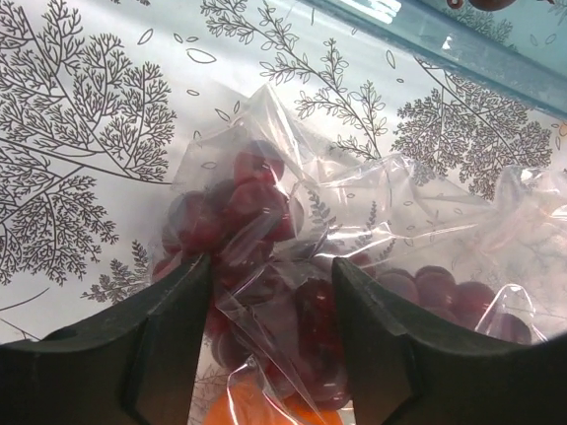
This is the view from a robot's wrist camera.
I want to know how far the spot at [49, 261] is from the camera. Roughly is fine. Roughly 6 in.
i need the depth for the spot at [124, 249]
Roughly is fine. Maybe 6 in.
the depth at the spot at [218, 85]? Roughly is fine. Close to 6 in.
